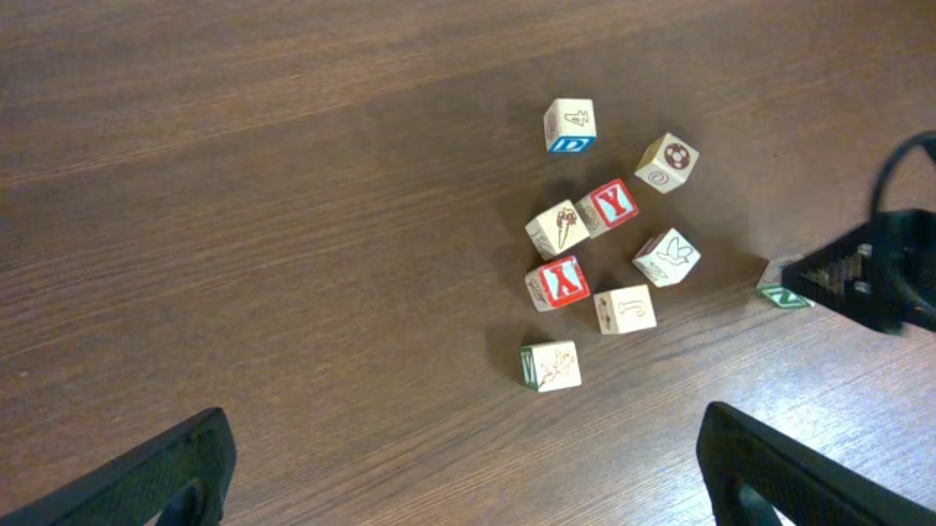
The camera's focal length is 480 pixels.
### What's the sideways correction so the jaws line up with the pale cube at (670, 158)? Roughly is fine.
6 inches right or so.

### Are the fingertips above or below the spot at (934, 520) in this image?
In the image, the fingertips are above the spot at (934, 520).

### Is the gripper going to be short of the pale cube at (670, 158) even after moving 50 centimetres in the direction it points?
No

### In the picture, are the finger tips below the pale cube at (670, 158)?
Yes.

